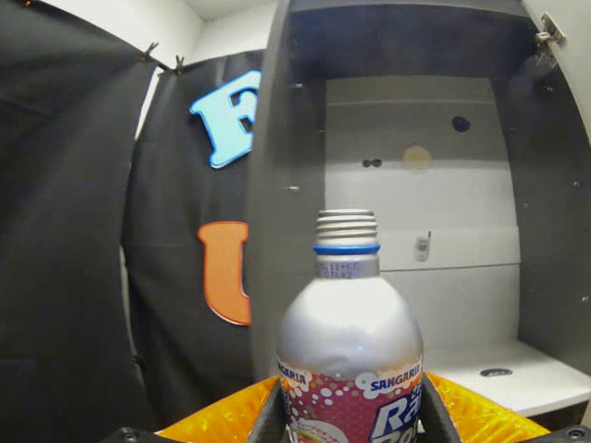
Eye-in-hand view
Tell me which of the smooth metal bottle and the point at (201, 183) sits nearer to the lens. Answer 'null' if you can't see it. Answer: The smooth metal bottle.
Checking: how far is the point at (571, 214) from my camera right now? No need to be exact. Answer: 261 mm.
